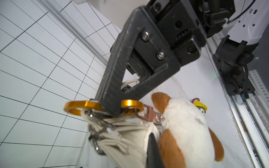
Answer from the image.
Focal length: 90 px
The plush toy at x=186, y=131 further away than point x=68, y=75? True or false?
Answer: false
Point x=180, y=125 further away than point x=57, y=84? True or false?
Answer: false
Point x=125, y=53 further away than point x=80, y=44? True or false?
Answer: false
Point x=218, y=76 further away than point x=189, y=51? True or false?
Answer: true
